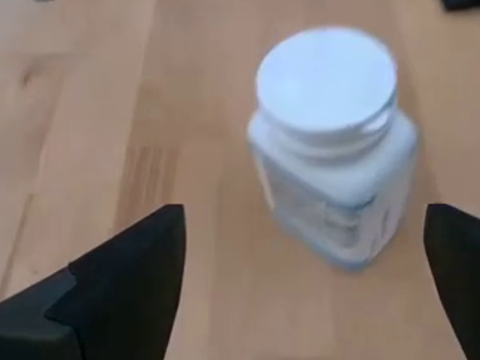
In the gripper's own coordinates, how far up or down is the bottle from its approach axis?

0.6 inches up

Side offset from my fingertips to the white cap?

0.3 inches to the right

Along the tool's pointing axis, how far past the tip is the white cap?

1.3 inches

